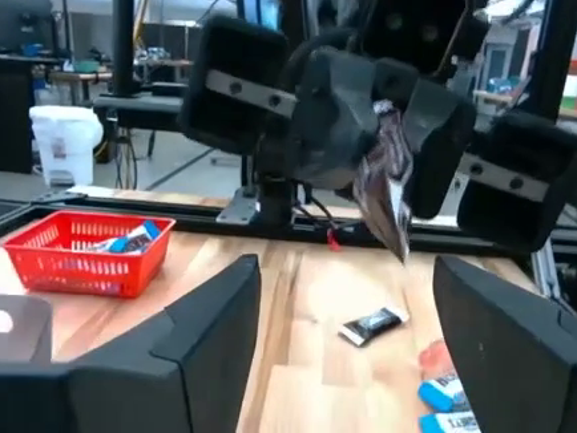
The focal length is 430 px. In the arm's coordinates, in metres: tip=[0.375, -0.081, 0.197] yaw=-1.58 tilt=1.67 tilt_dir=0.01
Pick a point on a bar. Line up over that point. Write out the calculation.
Bar: pixel (386, 182)
Spot straight below the gripper: below the picture
Error right in the picture ≈ 0.011 m
Error up in the picture ≈ 0.025 m
Picture right, in the arm's axes = (cos(yaw), sin(yaw)) = (cos(-1.58), sin(-1.58)) = (-0.009, -1.000)
Picture up, in the arm's axes = (-sin(yaw), cos(yaw)) = (1.000, -0.009)
Move = error right · picture right + error up · picture up = 0.011 · (-0.009, -1.000) + 0.025 · (1.000, -0.009) = (0.025, -0.011) m
Target = tip + move = (0.375, -0.081) + (0.025, -0.011) = (0.400, -0.092) m
Length of the move = √(0.025² + (-0.011)²) = 0.027 m
Lined up before the move (within 0.02 m)? 0.027 ≥ 0.02, so no
